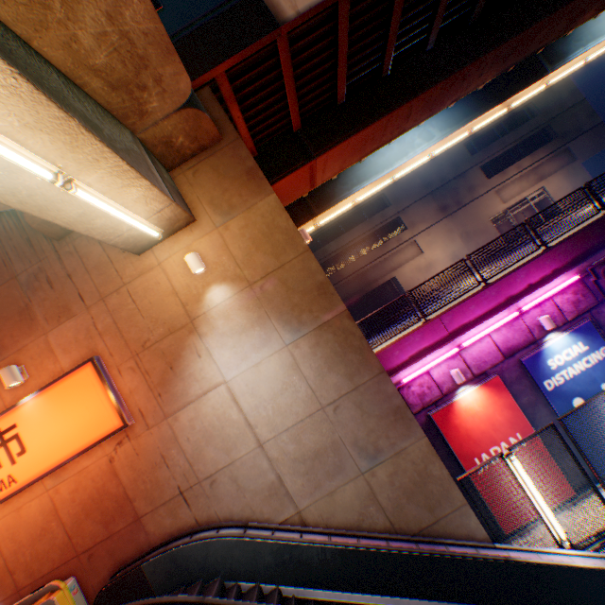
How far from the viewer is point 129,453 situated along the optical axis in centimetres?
646

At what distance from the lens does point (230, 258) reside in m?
6.64

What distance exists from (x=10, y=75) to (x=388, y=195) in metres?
32.6

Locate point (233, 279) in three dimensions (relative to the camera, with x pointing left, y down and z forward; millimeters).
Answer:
(1495, -505, 6598)

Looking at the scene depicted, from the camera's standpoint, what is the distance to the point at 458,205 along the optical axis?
3127 centimetres

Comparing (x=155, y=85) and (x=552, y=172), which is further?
(x=552, y=172)

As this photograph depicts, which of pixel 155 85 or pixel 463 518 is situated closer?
pixel 155 85

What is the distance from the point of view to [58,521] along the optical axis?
254 inches

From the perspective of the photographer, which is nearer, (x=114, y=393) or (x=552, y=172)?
(x=114, y=393)

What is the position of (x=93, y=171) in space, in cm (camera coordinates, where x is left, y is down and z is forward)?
(286, -179, 413)

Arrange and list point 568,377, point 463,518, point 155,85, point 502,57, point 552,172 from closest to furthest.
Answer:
point 155,85
point 463,518
point 568,377
point 502,57
point 552,172

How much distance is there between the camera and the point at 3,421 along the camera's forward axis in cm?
648

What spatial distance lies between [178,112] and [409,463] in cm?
834

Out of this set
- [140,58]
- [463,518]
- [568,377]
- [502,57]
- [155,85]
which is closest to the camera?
[140,58]

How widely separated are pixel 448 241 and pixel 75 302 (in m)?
32.1

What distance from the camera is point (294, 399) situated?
6.34m

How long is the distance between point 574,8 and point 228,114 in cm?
1281

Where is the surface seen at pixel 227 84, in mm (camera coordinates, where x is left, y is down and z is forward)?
(1884, -5461, 7582)

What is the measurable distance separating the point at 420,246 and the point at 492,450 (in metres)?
24.5

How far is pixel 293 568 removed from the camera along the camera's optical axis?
18.5 feet

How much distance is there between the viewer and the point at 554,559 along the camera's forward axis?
5.54 metres

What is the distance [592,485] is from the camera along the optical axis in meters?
6.07

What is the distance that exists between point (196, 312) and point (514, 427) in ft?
34.7
